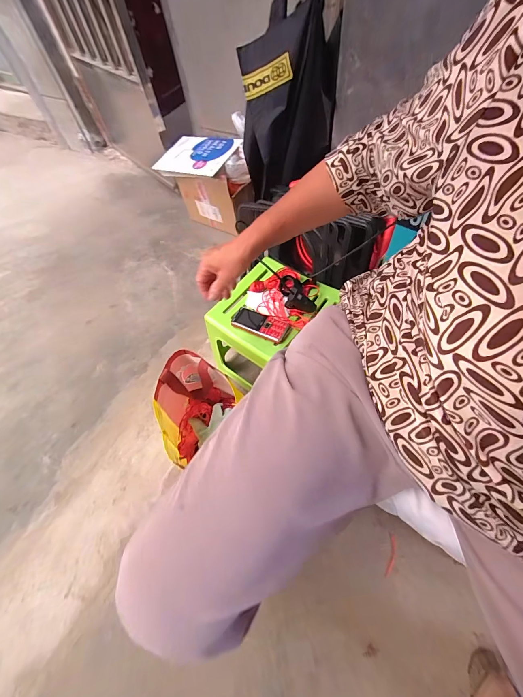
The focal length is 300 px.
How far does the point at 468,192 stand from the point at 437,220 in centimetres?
2.7

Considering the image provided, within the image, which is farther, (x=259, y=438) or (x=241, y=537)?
(x=259, y=438)

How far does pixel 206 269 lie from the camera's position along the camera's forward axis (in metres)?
0.503

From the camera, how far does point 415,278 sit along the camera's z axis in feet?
0.923

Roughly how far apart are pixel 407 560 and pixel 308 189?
2.535 feet

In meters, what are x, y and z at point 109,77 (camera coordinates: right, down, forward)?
(-0.731, -1.305, 1.329)

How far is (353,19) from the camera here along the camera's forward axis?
0.509 m

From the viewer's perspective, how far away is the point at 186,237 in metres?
1.282

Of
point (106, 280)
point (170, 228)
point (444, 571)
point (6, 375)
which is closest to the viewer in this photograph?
point (444, 571)

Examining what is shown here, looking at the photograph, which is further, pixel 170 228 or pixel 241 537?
pixel 170 228

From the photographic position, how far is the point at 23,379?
1.007 meters

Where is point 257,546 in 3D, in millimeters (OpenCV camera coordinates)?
(-4, 162, 266)

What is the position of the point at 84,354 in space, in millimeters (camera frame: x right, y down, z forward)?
(-606, 10, 1031)

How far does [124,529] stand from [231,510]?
25.31 inches

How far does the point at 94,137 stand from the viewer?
1573 mm

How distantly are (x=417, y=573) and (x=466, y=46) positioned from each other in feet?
2.779

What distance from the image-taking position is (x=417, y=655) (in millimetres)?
614

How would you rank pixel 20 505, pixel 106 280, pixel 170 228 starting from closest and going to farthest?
pixel 20 505 < pixel 106 280 < pixel 170 228

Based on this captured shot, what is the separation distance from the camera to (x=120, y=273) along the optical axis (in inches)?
47.50

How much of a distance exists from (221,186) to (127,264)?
50.2cm

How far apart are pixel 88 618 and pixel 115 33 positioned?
170.1 centimetres

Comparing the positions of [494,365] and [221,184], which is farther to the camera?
[221,184]

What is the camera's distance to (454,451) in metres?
0.243
